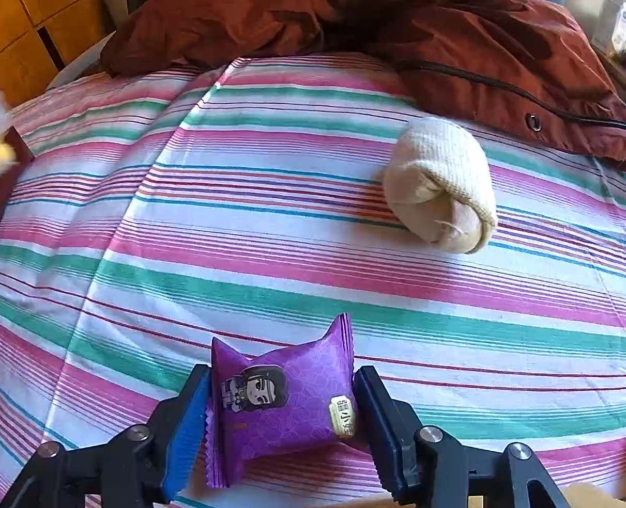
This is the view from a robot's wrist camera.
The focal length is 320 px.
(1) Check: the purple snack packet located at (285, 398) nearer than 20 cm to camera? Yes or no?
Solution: Yes
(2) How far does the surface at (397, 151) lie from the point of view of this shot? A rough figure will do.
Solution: 15 cm
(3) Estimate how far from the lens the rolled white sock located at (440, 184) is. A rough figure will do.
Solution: 13 cm
